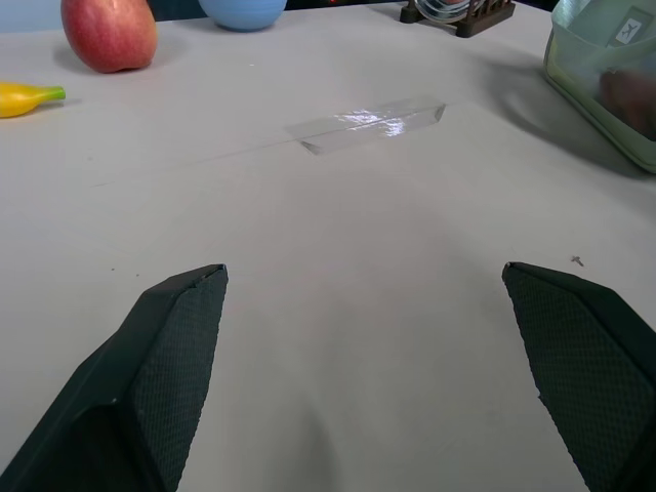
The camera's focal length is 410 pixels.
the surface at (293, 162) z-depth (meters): 0.313
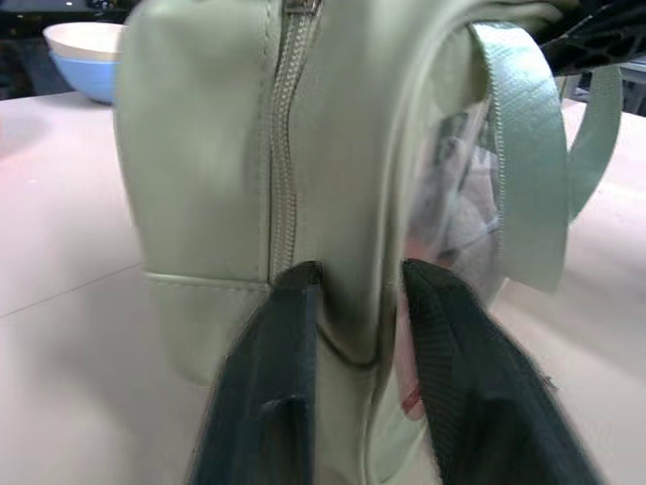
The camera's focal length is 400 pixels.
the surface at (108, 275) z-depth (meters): 0.236
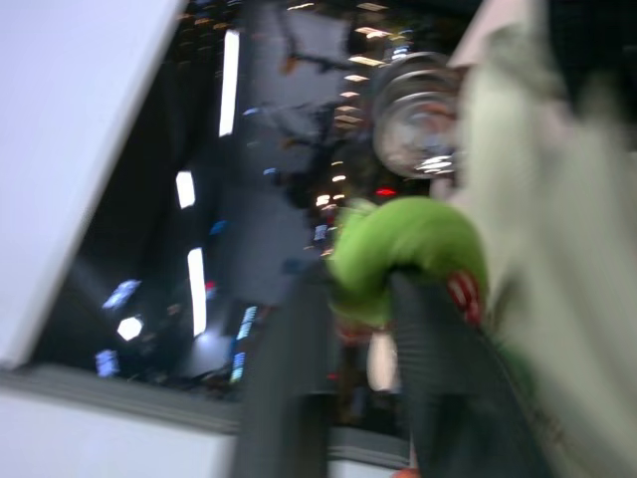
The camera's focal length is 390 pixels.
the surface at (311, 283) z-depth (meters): 0.091
